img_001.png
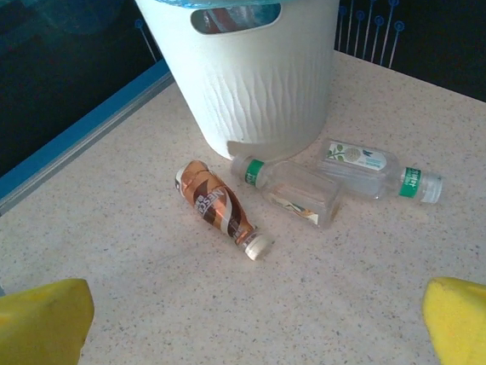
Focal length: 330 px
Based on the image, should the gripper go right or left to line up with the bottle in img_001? right
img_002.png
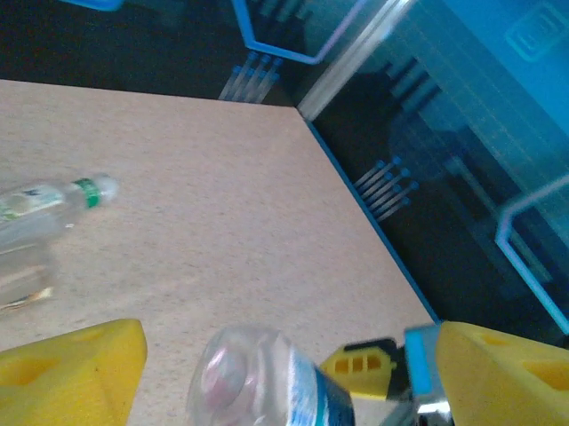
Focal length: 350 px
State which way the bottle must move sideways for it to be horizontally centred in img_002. right
